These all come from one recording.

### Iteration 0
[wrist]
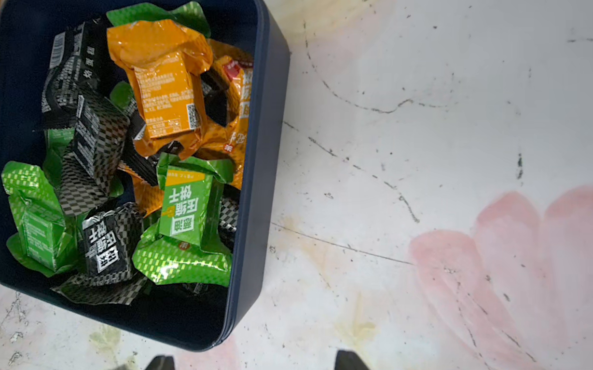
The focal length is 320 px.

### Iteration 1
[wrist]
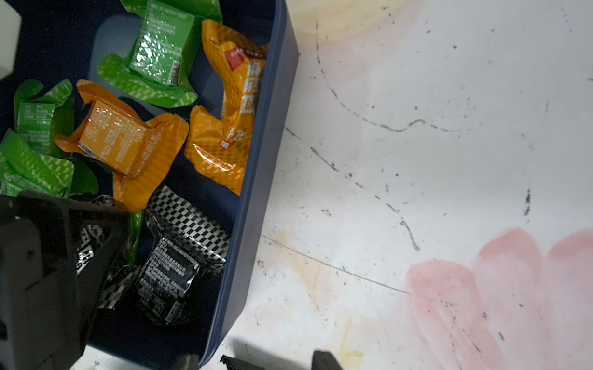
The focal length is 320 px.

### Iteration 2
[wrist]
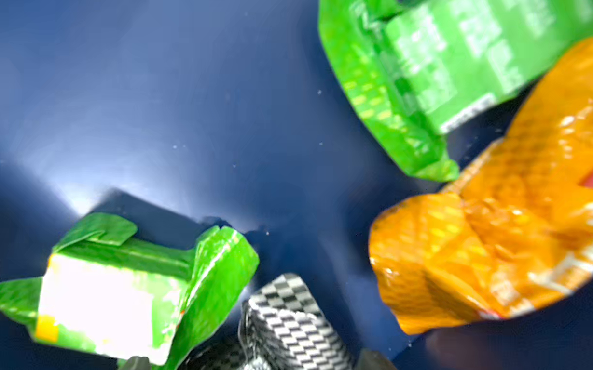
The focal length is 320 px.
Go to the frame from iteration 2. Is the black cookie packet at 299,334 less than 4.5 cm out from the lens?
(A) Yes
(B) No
(B) No
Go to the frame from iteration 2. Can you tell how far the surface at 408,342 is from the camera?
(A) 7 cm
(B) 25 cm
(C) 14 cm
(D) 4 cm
(C) 14 cm
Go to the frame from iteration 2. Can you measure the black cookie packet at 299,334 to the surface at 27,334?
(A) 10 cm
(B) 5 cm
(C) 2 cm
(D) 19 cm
(A) 10 cm
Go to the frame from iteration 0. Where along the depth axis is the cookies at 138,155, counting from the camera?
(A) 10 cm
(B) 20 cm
(B) 20 cm
